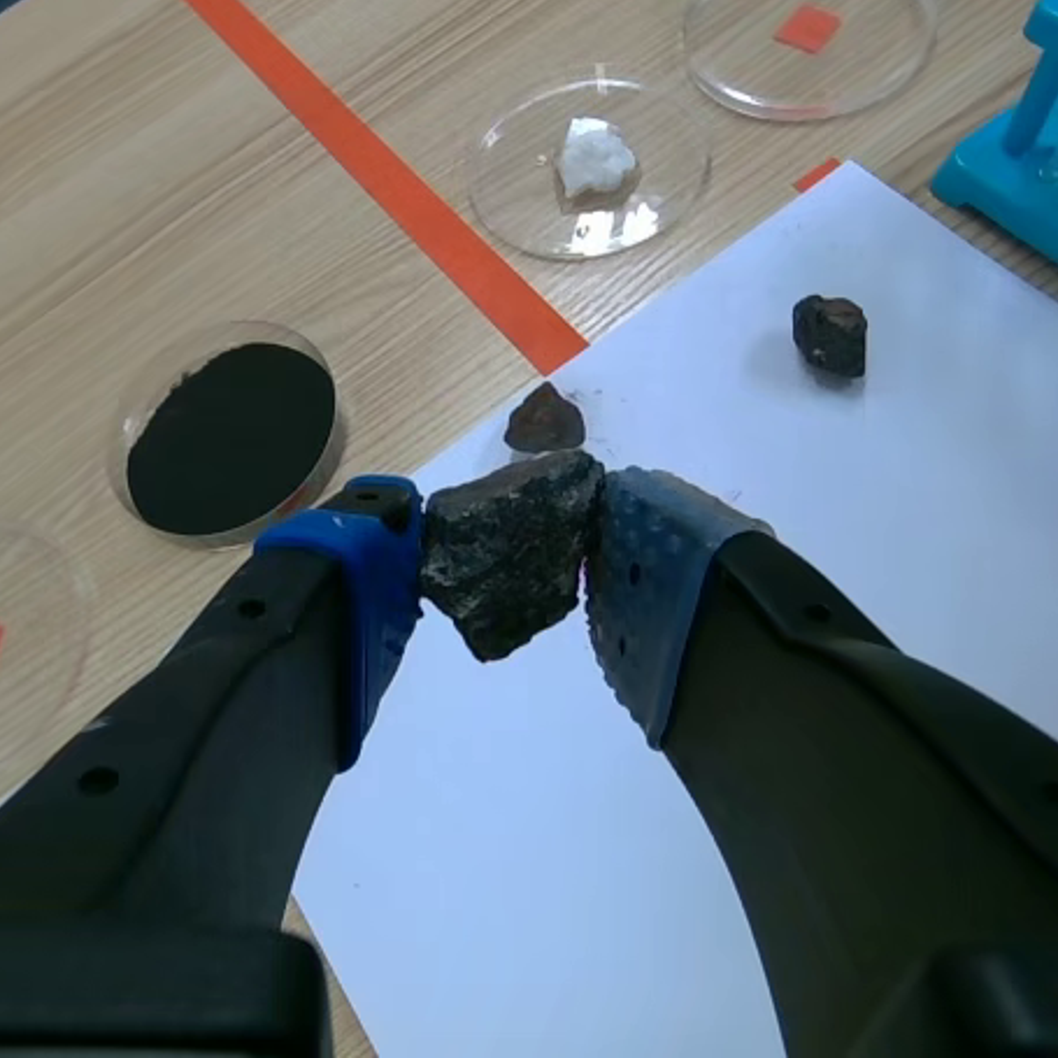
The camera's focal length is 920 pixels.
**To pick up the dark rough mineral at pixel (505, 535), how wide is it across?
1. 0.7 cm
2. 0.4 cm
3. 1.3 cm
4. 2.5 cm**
4. 2.5 cm

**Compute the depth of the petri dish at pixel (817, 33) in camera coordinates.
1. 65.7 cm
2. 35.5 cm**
2. 35.5 cm

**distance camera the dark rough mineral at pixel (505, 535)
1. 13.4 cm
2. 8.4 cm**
1. 13.4 cm

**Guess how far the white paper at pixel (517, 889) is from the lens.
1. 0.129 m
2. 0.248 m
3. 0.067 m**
2. 0.248 m

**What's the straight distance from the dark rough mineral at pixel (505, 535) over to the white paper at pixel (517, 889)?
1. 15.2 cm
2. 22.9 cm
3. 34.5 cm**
1. 15.2 cm

